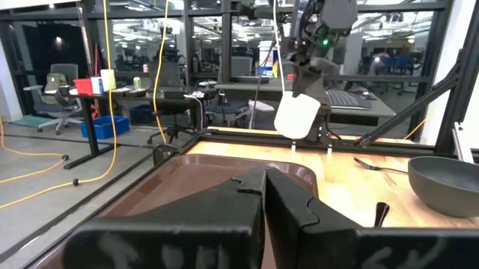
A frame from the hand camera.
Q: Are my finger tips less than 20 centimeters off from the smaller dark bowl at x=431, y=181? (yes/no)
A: No
